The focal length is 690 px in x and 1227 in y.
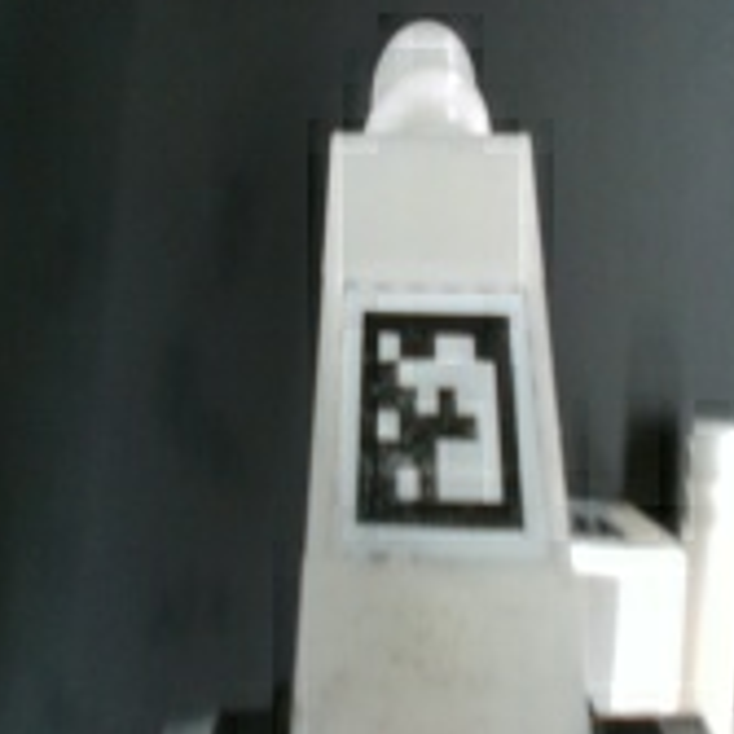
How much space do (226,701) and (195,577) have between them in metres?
0.019

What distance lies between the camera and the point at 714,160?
0.177 metres

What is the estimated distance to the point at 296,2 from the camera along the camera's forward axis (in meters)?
0.168

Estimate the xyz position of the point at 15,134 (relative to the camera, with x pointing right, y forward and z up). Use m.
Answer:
(-0.081, 0.164, 0.030)

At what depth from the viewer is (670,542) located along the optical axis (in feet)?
0.539

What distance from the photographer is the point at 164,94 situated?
16.7 centimetres

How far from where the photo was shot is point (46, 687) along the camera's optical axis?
170 millimetres

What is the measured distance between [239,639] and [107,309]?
0.055 meters

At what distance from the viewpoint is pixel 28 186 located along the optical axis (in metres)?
0.165

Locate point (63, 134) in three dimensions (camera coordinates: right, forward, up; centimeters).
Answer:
(-7.1, 16.5, 3.1)

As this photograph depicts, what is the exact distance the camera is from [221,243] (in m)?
0.169

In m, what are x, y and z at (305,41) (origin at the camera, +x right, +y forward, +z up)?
(-0.015, 0.169, 0.044)

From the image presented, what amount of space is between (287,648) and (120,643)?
0.133ft

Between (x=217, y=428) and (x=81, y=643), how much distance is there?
0.044m

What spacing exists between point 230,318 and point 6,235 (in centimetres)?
5.2

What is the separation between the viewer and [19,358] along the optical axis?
6.55 inches

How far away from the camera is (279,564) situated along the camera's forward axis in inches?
6.82

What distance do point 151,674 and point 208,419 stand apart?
3.8 cm
